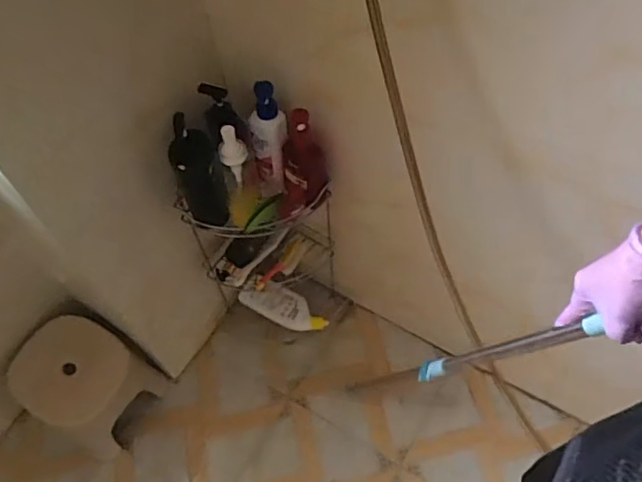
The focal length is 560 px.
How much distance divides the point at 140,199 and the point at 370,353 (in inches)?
26.32

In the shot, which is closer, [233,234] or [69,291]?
[233,234]

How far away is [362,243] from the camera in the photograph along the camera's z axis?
1.201 meters

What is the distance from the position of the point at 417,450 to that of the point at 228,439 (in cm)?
43.0

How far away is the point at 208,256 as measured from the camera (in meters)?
1.228

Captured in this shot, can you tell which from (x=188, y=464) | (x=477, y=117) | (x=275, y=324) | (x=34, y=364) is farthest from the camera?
(x=275, y=324)

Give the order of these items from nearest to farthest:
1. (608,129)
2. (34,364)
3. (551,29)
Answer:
(551,29), (608,129), (34,364)

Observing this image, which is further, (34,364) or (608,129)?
(34,364)

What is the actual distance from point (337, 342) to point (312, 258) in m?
0.246

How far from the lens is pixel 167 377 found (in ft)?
4.447

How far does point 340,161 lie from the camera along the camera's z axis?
102.7 centimetres

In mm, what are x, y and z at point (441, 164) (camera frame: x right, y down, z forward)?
(180, -114, 839)

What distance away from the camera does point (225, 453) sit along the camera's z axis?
4.216ft

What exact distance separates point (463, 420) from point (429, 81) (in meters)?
0.846

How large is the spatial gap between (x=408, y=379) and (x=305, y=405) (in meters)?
0.257

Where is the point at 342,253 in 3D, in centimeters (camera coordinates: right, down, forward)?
(4.9, 2.7, 126.2)

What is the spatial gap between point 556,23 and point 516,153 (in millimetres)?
207

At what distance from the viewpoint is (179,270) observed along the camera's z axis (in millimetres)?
1298

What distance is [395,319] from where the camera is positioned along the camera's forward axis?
1363 millimetres

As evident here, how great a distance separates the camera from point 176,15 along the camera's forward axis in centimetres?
90.1

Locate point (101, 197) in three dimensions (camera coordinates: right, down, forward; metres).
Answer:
(-0.435, -0.087, 1.117)

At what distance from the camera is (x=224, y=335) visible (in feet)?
4.598

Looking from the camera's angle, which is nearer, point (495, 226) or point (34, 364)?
point (495, 226)
